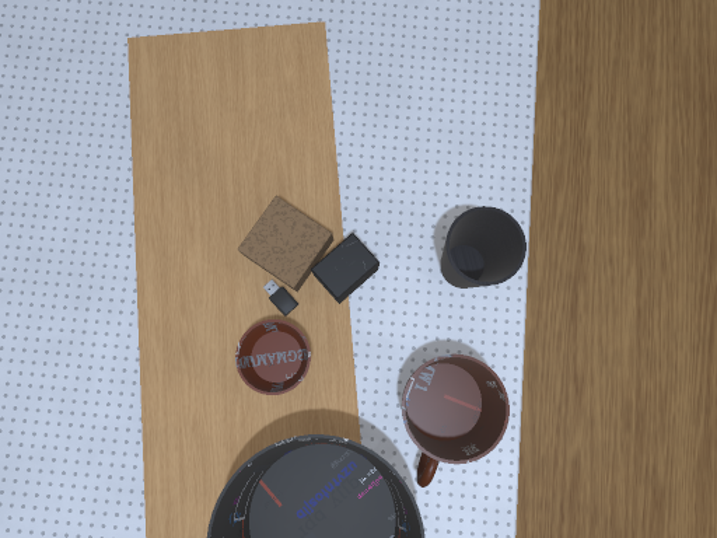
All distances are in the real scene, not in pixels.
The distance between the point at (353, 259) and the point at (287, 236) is 2.7 inches.
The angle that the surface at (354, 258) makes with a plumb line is 90 degrees.
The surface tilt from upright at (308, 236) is 90 degrees.
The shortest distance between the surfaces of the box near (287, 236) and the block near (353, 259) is 0.2 inches.
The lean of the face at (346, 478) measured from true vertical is 90 degrees.
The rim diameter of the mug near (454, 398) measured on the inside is 3.4 inches.
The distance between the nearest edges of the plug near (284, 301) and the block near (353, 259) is 1.2 inches.
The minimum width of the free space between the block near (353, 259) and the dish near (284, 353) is 1.7 inches.
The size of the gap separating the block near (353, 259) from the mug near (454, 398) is 3.7 inches.
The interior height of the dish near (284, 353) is 1.0 inches.
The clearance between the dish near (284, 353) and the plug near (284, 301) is 0.4 inches.
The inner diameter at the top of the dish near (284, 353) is 2.6 inches.
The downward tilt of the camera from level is 82 degrees.
